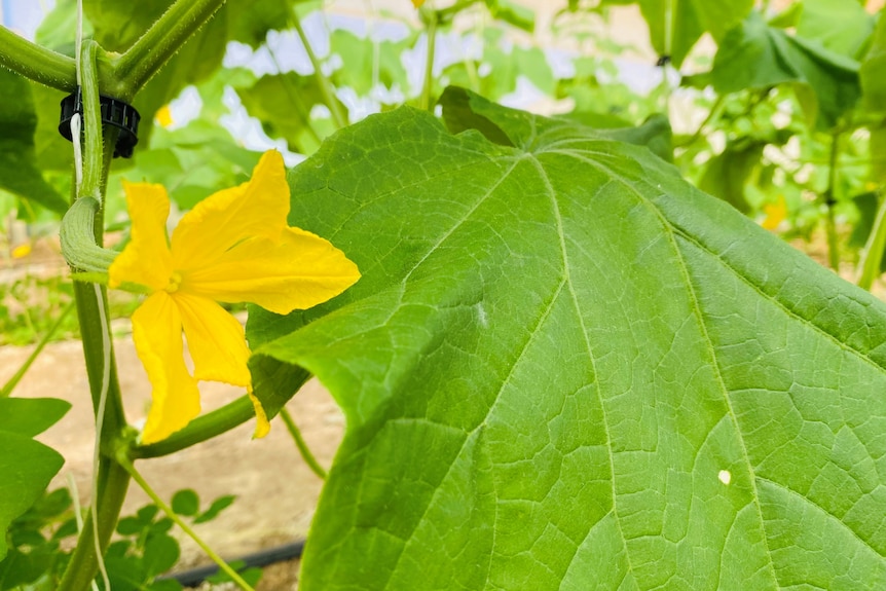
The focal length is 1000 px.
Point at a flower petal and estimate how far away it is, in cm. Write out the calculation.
Location: (277, 273)
Opposite edges: (182, 282), (355, 265)
Size in pixels = √((355 − 182)² + (282 − 265)²) = 174 px
Actual size ≈ 4.2 cm
Depth = focal length × actual size / size in pixels = 1000 × 4.2 / 174 = 24.1 cm
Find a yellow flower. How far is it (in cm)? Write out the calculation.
Location: (211, 274)
Opposite edges: (143, 441), (285, 172)
Size in pixels = √((285 − 143)² + (441 − 172)²) = 304 px
Actual size ≈ 7.1 cm
Depth = focal length × actual size / size in pixels = 1000 × 7.1 / 304 = 23.4 cm
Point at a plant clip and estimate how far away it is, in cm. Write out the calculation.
Location: (108, 118)
Opposite edges: (62, 104), (138, 133)
Size in pixels = √((138 − 62)² + (133 − 104)²) = 81 px
Actual size ≈ 2.4 cm
Depth = focal length × actual size / size in pixels = 1000 × 2.4 / 81 = 29.6 cm
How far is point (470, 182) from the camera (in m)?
0.308
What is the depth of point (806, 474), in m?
0.268
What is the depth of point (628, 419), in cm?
26.3
